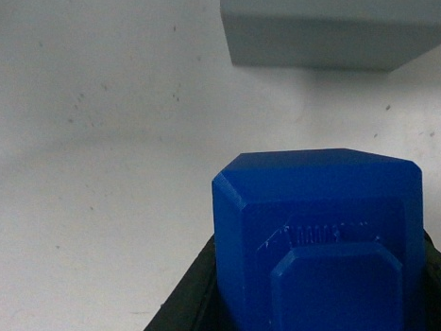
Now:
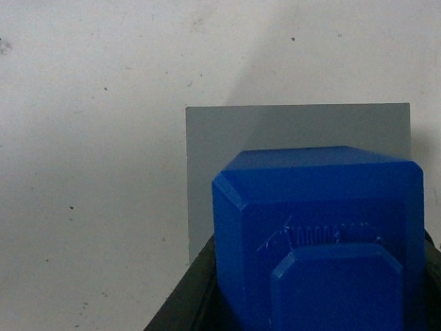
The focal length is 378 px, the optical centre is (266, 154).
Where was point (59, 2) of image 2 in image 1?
out of view
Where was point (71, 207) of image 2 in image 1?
out of view
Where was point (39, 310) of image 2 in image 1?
[28, 101]
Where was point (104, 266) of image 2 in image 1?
[104, 56]
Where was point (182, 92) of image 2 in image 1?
out of view
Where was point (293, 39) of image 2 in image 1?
out of view
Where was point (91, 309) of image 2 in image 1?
[87, 103]
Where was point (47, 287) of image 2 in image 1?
[39, 75]
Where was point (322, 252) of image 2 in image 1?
on the gripper
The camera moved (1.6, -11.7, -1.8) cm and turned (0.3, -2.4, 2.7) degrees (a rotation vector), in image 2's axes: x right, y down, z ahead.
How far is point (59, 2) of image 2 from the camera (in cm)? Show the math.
Match in image 1: out of view, so can't triangulate
Depth ≈ 22.6 cm
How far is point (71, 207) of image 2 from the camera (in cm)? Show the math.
Match in image 1: out of view, so can't triangulate
Depth ≈ 22.6 cm
